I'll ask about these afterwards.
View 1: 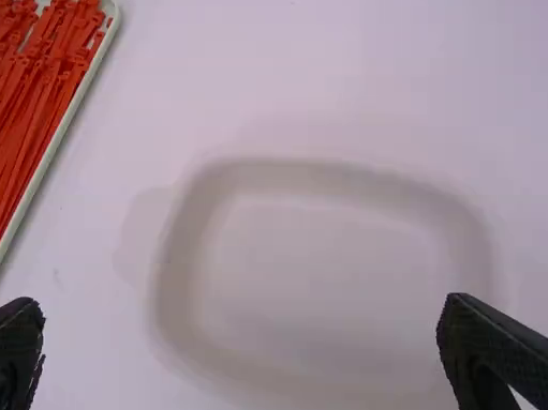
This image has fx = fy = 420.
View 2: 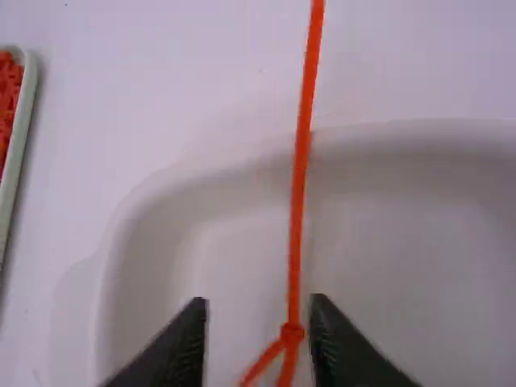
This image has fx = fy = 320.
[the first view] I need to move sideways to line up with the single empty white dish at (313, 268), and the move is 4.5 centimetres right.
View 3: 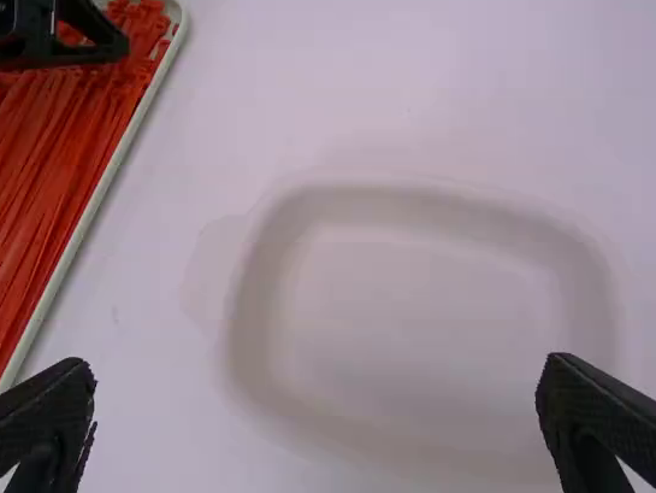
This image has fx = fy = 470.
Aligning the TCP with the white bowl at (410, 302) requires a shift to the right.
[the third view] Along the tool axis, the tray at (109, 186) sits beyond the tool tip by 23.2 centimetres.
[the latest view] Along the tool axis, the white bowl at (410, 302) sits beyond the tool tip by 14.5 centimetres.
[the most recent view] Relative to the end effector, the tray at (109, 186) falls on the left.
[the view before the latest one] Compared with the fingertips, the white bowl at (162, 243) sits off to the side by 5.1 centimetres left.
